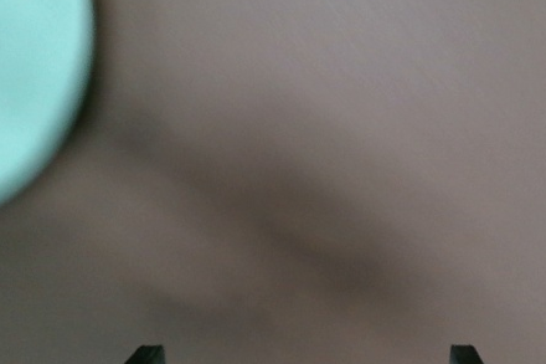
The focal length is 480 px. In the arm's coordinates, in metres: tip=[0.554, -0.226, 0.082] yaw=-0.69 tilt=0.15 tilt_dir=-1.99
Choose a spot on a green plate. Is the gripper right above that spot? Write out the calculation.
Green plate: at (0, 44)
Where the gripper would land: (311, 254)
Error right in the image ≈ -0.137 m
Error up in the image ≈ 0.108 m
Image right, in the arm's axes = (cos(yaw), sin(yaw)) = (cos(-0.69), sin(-0.69)) = (0.771, -0.637)
Image up, in the arm's axes = (-sin(yaw), cos(yaw)) = (0.637, 0.771)
Move = error right × image right + error up × image up = -0.137 × (0.771, -0.637) + 0.108 × (0.637, 0.771) = (-0.037, 0.171) m
Target = tip + move = (0.554, -0.226) + (-0.037, 0.171) = (0.517, -0.055) m
Distance to move = √((-0.037)² + 0.171²) = 0.175 m
Lined up (within 0.02 m)? 0.175 ≥ 0.02, so no
